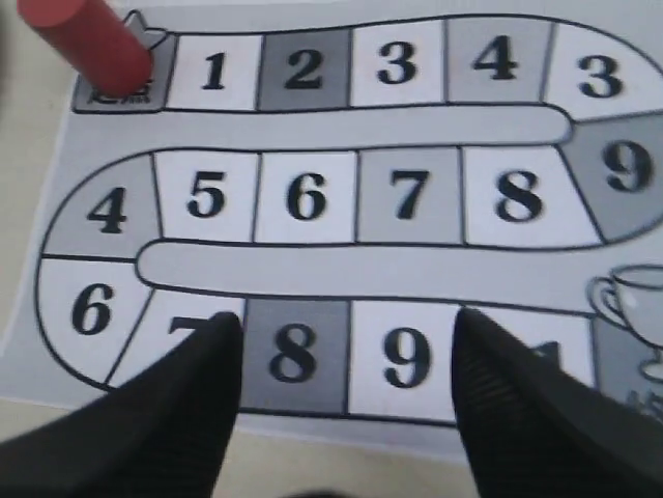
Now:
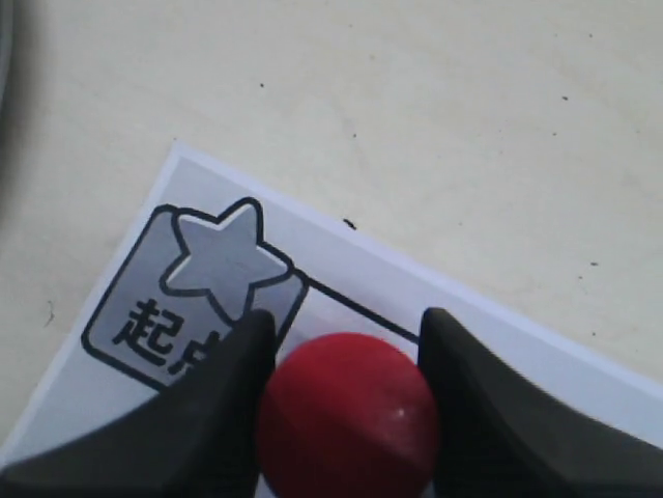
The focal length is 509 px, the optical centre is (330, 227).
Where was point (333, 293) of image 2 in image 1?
[200, 34]
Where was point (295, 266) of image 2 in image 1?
[176, 31]
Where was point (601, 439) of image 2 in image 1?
on the gripper
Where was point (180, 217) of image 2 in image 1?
hidden
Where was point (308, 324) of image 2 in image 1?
[192, 54]
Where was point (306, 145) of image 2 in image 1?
out of view
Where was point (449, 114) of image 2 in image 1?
out of view
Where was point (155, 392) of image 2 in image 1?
[124, 117]
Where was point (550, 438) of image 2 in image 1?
on the gripper
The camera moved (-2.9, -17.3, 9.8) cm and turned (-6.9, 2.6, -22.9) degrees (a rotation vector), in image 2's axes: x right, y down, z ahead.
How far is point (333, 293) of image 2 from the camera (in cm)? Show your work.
Match in image 1: (200, 34)
Lens distortion: small
Without the rotation = (200, 34) rotated by (6.9, -2.6, 22.9) degrees = (272, -84)
Disparity in y = -84 − 293 = -377 px
Pixels from centre = -84 − 227 = -311 px
Depth = (focal length × move down − pixels from centre × move ahead) ÷ disparity = (509 × (-17.3) − (-311) × 9.8) ÷ (-377) = (-8805.7 − (-3047.8)) ÷ (-377) = -5757.9 ÷ (-377) = 15.3 cm
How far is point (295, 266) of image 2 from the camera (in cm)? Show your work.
Match in image 1: (176, 31)
Lens distortion: small
Without the rotation = (176, 31) rotated by (6.9, -2.6, 22.9) degrees = (249, -98)
Disparity in y = -98 − 266 = -364 px
Pixels from centre = -98 − 227 = -325 px
Depth = (focal length × move down − pixels from centre × move ahead) ÷ disparity = (509 × (-17.3) − (-325) × 9.8) ÷ (-364) = (-8805.7 − (-3185)) ÷ (-364) = -5620.7 ÷ (-364) = 15.4 cm
